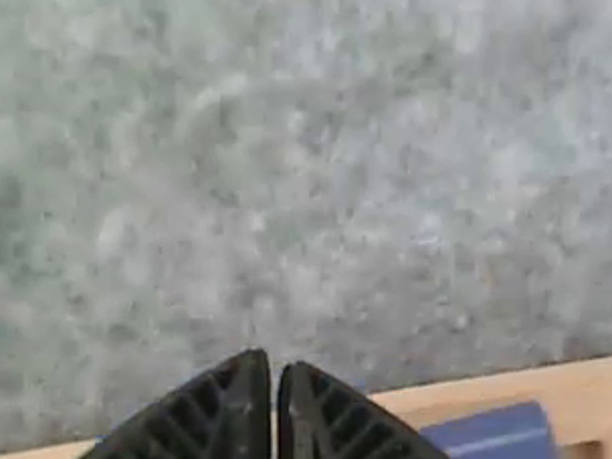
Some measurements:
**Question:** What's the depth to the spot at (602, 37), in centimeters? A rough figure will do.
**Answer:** 14 cm

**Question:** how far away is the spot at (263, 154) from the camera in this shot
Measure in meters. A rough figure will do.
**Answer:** 0.14 m

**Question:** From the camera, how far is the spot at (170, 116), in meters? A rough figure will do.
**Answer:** 0.14 m

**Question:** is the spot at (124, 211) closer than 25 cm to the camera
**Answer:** yes

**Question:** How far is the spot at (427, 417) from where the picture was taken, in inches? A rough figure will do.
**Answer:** 6 in

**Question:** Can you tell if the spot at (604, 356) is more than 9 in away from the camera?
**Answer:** no

